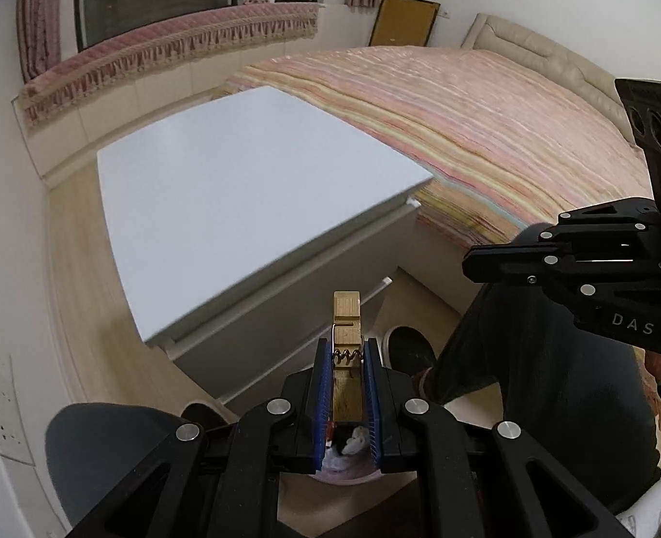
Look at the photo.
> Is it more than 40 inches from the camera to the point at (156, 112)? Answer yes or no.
Yes.
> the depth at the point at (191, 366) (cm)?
25.0 centimeters.
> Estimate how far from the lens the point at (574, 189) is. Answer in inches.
20.4 inches.
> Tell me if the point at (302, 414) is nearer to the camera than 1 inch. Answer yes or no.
No.
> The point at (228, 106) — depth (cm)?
43.1 centimeters.
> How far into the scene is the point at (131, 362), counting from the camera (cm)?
62.9 centimeters.
